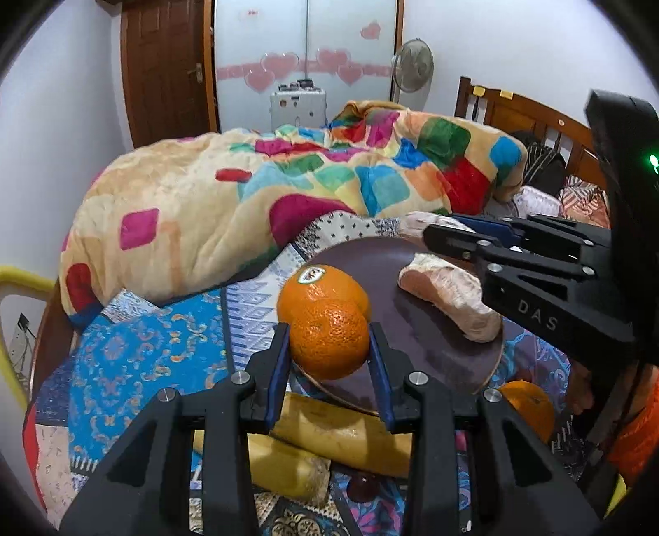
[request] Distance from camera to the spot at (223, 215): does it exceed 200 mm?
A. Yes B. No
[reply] A. Yes
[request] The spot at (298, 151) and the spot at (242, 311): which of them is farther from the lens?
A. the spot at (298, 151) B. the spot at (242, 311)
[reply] A. the spot at (298, 151)
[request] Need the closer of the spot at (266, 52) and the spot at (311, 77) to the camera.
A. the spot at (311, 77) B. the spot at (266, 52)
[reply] B. the spot at (266, 52)
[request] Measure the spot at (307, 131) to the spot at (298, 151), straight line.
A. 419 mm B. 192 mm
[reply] B. 192 mm
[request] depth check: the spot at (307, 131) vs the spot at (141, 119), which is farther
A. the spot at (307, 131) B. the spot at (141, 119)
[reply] B. the spot at (141, 119)
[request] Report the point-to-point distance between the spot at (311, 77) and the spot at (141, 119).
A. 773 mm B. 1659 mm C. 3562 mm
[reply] B. 1659 mm
